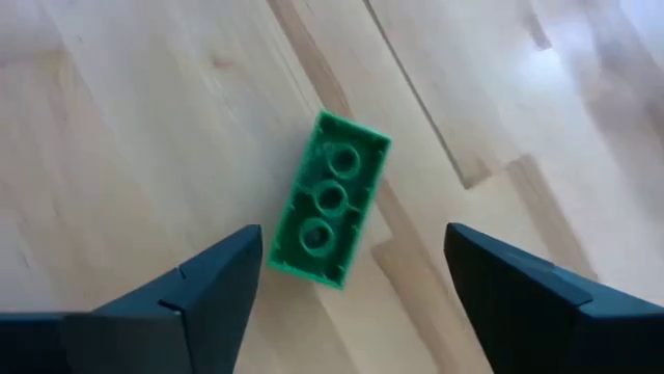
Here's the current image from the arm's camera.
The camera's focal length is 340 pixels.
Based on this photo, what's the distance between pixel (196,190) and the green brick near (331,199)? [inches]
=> 2.3 in
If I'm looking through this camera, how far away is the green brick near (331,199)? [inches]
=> 5.2 in
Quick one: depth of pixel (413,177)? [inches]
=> 6.4 in
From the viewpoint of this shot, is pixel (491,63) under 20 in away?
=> yes
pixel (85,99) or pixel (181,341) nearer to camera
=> pixel (181,341)
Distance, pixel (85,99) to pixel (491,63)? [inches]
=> 7.6 in
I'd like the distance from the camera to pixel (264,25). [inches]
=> 6.2 in
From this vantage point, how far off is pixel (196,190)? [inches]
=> 5.7 in
